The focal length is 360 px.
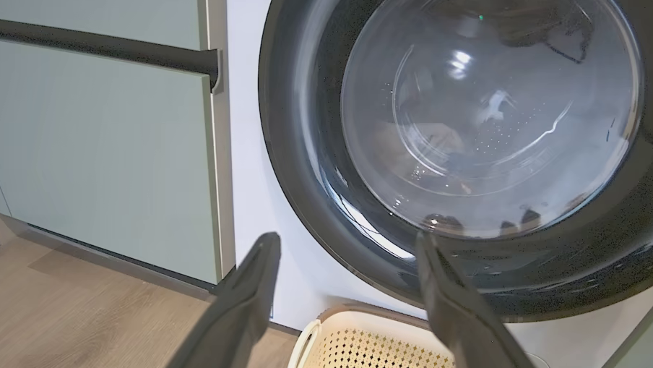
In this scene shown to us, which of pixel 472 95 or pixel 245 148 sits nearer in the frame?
pixel 472 95

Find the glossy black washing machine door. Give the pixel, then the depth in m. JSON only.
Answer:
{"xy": [523, 118], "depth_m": 0.380}

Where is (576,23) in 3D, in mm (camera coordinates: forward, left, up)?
(321, -242, 156)

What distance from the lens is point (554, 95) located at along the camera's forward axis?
357mm

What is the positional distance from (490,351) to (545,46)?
0.381m

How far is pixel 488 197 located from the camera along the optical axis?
0.428 metres

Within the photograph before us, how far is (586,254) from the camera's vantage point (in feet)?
1.231

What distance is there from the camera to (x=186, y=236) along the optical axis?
2.099 ft

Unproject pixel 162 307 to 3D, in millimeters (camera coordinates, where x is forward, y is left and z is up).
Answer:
(748, 344, -260)

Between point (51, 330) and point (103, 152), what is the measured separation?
1.241 feet

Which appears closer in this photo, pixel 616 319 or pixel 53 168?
pixel 616 319

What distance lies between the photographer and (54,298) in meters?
0.753

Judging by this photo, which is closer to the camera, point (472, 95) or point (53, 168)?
point (472, 95)

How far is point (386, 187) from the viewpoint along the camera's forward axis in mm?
478

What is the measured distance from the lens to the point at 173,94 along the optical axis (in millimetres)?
510

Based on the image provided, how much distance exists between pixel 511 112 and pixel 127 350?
74.7 cm

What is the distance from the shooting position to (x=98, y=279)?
808 millimetres

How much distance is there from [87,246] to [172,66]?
0.546 meters
